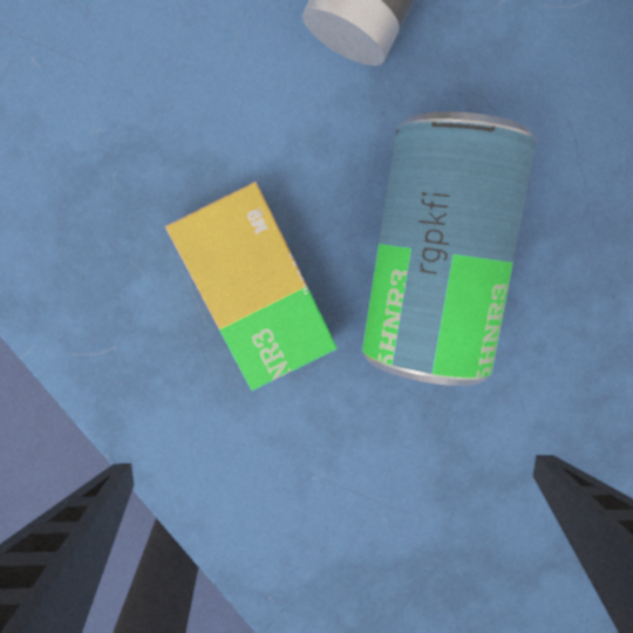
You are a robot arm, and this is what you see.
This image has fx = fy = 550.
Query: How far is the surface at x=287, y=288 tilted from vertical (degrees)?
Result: 90
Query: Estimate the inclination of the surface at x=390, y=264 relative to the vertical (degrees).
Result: 26
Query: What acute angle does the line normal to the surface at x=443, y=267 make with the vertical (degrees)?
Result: 17
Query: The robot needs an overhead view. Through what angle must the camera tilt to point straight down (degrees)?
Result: 11
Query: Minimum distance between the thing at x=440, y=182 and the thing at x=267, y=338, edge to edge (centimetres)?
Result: 1.3
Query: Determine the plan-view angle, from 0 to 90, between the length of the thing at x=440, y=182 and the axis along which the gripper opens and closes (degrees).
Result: 82
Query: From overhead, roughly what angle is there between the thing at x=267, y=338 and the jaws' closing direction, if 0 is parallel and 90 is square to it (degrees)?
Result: 65
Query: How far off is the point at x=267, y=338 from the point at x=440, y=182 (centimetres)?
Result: 11.5
